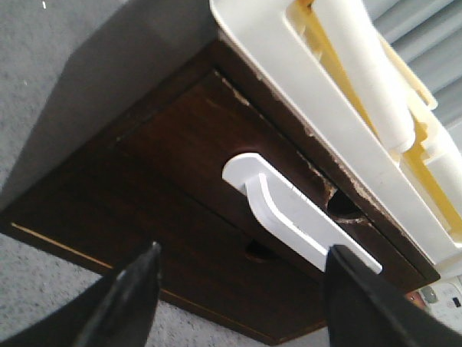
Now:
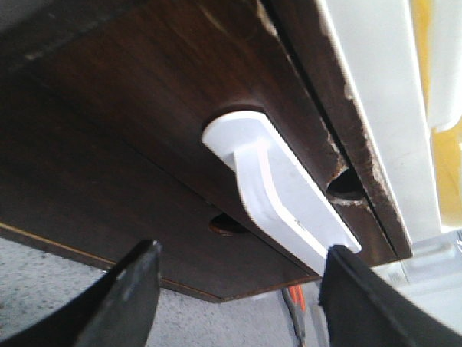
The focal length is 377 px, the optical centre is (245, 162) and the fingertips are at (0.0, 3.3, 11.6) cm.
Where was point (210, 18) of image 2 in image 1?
[210, 102]
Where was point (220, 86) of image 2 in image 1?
[226, 140]
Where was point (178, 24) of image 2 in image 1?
[194, 108]
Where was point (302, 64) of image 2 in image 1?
[271, 119]
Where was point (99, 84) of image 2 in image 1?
[155, 149]
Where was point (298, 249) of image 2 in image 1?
[304, 249]
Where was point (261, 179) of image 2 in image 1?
[262, 195]
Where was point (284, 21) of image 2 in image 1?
[252, 96]
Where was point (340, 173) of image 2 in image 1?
[332, 194]
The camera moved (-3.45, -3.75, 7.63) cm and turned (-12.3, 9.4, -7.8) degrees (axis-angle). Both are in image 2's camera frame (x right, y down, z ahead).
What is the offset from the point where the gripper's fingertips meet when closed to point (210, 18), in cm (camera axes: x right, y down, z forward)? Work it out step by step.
Same point in image 1: (210, 102)
Lens distortion: small
Corrected for the turn = (210, 102) rotated by (12.3, -9.4, 7.8) degrees = (157, 2)
Disparity in x = 157 - 210 = -53 px
Pixels from centre = 157 - 245 = -88 px
Depth = (focal length * move right - pixels from centre * move ahead) / disparity = (377 * (-3.45) - (-88) * 7.63) / (-53) = (-1300.65 - (-671.44)) / (-53) = -629.21 / (-53) = 11.9 cm
Right of the camera = (x - centre x) * depth / focal length = (210 - 245) * 11.9 / 377 = -1.1 cm
Down from the camera = (y - centre y) * depth / focal length = (18 - 162) * 11.9 / 377 = -4.5 cm
Offset = (right, down, depth) - fingertips = (-1.1, -4.5, 11.9) - (0.0, 3.3, 11.6) = (-1.1, -7.8, 0.3) cm
Would the fingertips close on that exact spot? no
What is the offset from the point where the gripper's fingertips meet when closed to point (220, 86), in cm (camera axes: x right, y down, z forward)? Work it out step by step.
Same point in image 1: (226, 140)
Lens distortion: small
Corrected for the turn = (226, 140) rotated by (12.3, -9.4, 7.8) degrees = (170, 48)
Disparity in x = 170 - 220 = -50 px
Pixels from centre = 170 - 245 = -75 px
Depth = (focal length * move right - pixels from centre * move ahead) / disparity = (377 * (-3.45) - (-75) * 7.63) / (-50) = (-1300.65 - (-572.25)) / (-50) = -728.4 / (-50) = 14.6 cm
Right of the camera = (x - centre x) * depth / focal length = (220 - 245) * 14.6 / 377 = -1.0 cm
Down from the camera = (y - centre y) * depth / focal length = (86 - 162) * 14.6 / 377 = -2.9 cm
Offset = (right, down, depth) - fingertips = (-1.0, -2.9, 14.6) - (0.0, 3.3, 11.6) = (-1.0, -6.2, 3.0) cm
Would the fingertips close on that exact spot? no
